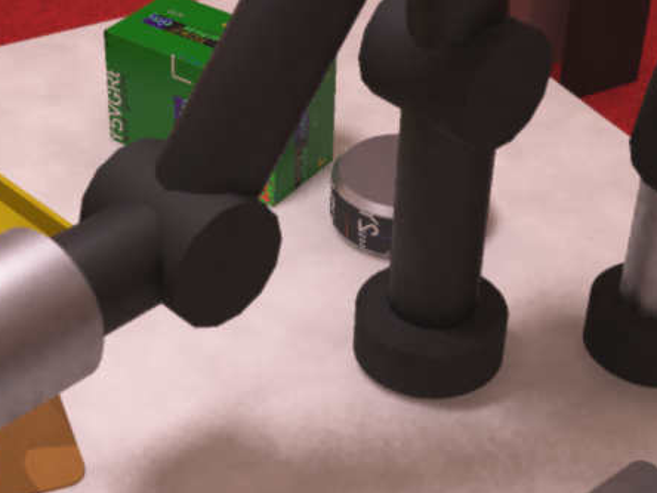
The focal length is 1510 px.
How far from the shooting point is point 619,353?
75.9 centimetres

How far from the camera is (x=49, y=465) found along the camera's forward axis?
27.76 inches

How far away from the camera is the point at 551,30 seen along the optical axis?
255.5 centimetres

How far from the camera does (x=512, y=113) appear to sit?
2.206 feet

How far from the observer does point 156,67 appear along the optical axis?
34.68 inches

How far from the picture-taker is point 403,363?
0.739 meters

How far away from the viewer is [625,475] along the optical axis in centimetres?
69.9

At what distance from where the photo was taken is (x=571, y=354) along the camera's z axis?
2.578 ft
